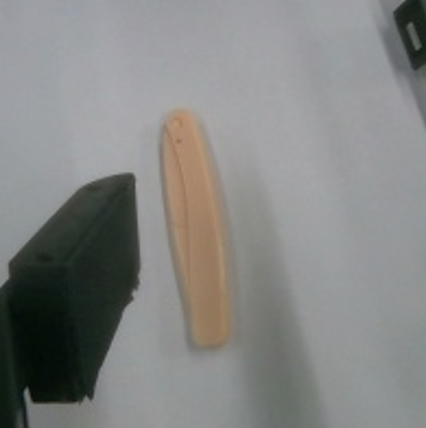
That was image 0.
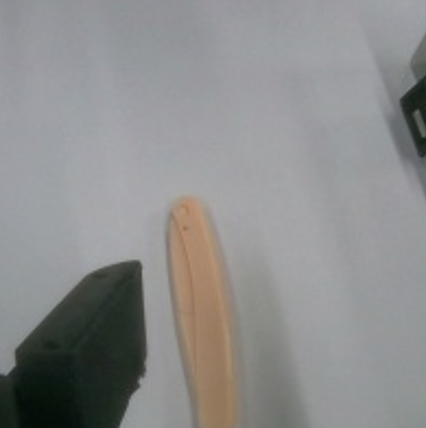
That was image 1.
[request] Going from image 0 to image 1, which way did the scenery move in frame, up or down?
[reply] down
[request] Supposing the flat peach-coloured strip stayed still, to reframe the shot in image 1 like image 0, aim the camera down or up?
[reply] down
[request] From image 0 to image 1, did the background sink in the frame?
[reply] yes
